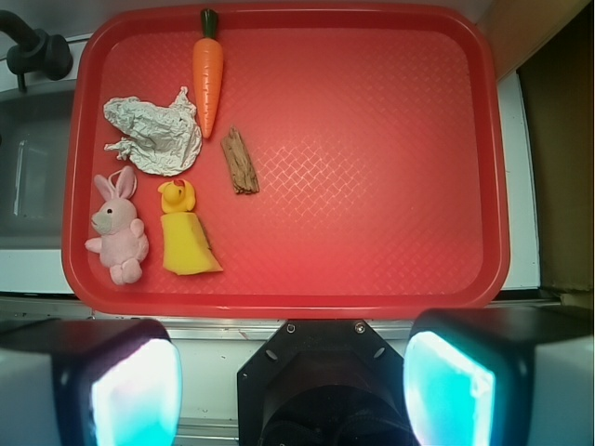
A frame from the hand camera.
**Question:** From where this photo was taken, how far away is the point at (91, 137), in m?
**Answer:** 0.296 metres or so.

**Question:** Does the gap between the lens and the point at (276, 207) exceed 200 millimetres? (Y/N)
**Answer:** Y

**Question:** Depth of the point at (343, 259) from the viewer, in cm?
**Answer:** Maybe 28.4 centimetres.

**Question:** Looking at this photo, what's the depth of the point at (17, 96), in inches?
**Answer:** Somewhere near 12.3 inches.

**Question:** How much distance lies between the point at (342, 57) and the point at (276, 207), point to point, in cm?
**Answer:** Roughly 16.4 centimetres in a straight line.

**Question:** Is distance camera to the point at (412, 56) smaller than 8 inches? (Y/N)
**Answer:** N

